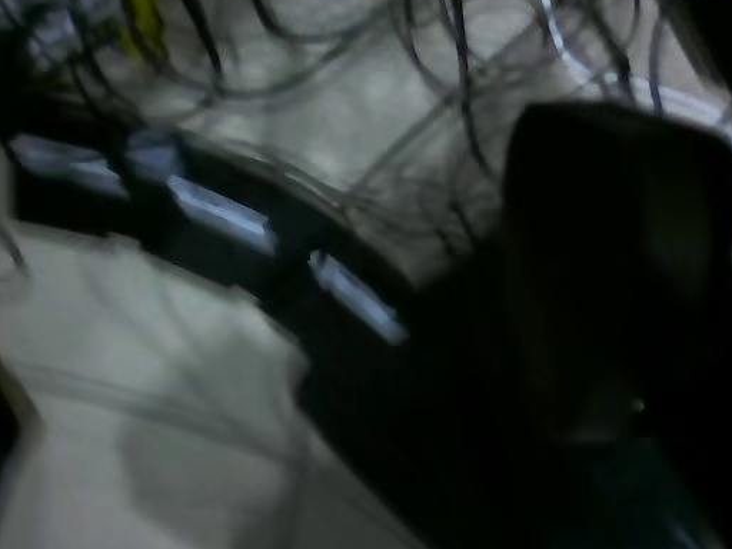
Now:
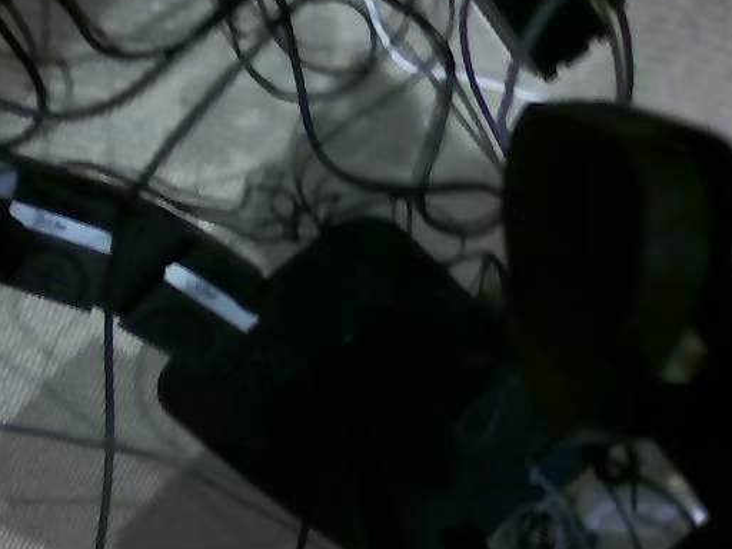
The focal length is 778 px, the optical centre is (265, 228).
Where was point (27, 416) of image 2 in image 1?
[168, 404]
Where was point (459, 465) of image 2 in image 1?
[598, 501]
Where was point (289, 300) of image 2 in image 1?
[438, 316]
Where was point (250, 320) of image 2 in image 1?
[399, 332]
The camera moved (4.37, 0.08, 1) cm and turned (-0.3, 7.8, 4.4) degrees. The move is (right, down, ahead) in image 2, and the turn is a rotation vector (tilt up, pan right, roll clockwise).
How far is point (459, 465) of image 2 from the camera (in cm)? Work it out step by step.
In image 1: (598, 501)
Lens distortion: small
Without the rotation = (598, 501) rotated by (0.3, -7.8, -4.4) degrees = (497, 462)
Disparity in x = 497 - 459 = 38 px
Pixels from centre = 497 - 265 = 232 px
Depth = (focal length * move right - pixels from centre * move ahead) / disparity = (778 * 4.37 - 232 * 1) / 38 = (3399.86 - 232) / 38 = 3167.86 / 38 = 83.4 cm
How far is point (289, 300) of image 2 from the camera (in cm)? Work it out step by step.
In image 1: (438, 316)
Lens distortion: small
Without the rotation = (438, 316) rotated by (0.3, -7.8, -4.4) degrees = (335, 301)
Disparity in x = 335 - 289 = 46 px
Pixels from centre = 335 - 265 = 70 px
Depth = (focal length * move right - pixels from centre * move ahead) / disparity = (778 * 4.37 - 70 * 1) / 46 = (3399.86 - 70) / 46 = 3329.86 / 46 = 72.4 cm
